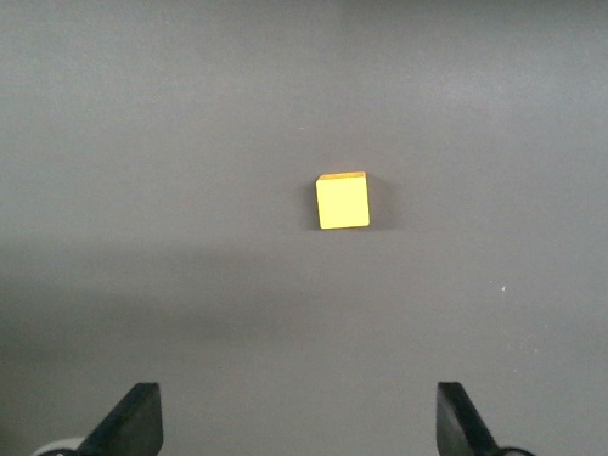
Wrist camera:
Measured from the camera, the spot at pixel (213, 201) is 537 millimeters away.
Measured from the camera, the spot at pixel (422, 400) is 564 millimeters away.
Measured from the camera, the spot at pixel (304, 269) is 544 millimeters away.
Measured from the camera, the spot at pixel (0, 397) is 619 millimeters away.
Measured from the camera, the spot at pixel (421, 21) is 477 millimeters away.
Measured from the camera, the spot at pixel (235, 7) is 492 millimeters away.
